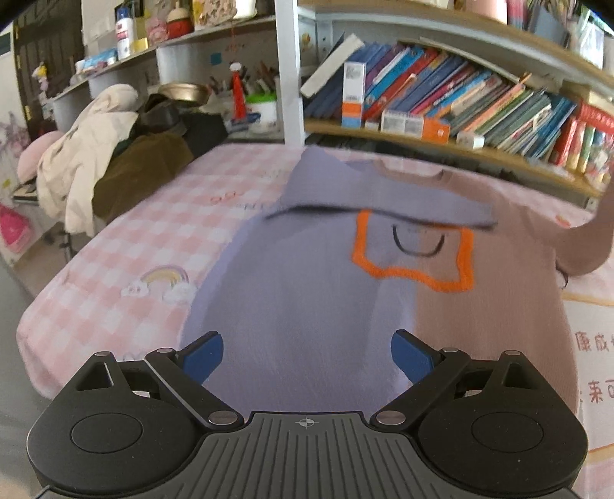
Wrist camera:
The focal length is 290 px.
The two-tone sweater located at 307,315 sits 9.3 in from the camera.
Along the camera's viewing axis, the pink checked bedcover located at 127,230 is 14.3 in out.
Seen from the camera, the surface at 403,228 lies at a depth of 12.5 in.
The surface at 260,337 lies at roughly 8.6 in from the camera.
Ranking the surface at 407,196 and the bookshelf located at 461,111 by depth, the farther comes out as the bookshelf located at 461,111.
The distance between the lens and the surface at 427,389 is 2.7 in.
